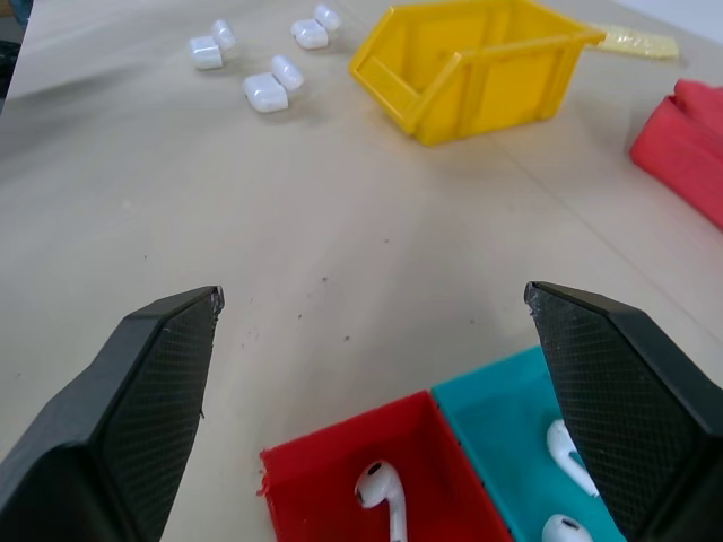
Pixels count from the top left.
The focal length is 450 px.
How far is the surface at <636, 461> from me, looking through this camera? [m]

About 0.066 m

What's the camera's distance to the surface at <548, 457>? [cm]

About 20.6 cm

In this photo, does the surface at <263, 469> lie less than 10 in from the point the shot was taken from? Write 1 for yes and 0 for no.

1

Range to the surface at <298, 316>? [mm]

About 263 mm

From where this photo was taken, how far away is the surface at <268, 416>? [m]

About 0.219 m

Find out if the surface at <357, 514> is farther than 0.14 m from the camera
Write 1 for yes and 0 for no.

1

